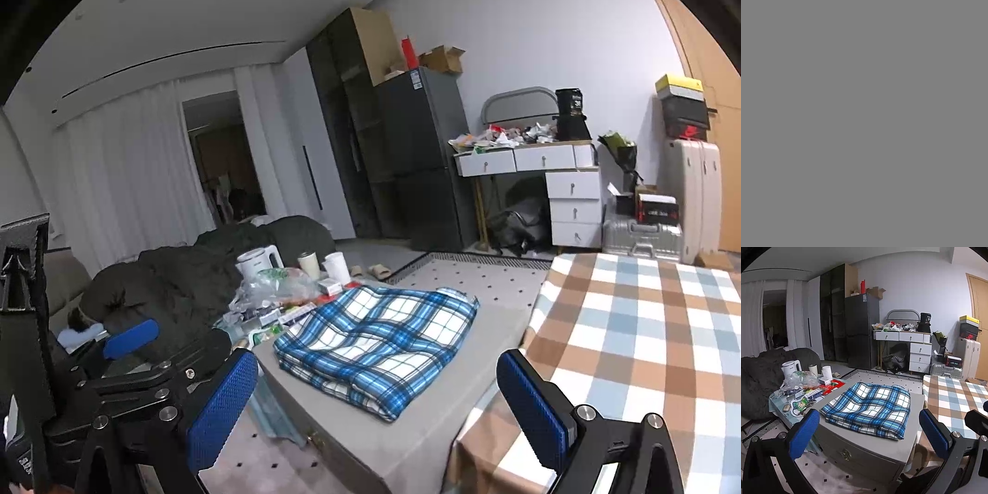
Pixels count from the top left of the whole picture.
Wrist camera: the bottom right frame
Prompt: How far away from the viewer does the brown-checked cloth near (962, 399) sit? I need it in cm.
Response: 45.1 centimetres, roughly.

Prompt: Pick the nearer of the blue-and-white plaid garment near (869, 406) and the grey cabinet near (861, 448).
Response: The grey cabinet is closer to the camera.

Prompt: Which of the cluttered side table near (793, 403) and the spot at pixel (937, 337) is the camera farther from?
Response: It's the spot at pixel (937, 337).

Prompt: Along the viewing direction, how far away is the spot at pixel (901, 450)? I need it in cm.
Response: Roughly 24.9 centimetres.

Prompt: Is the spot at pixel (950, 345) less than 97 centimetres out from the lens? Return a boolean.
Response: False

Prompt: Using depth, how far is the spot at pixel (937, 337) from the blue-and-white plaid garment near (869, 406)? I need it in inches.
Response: Roughly 67.7 inches.

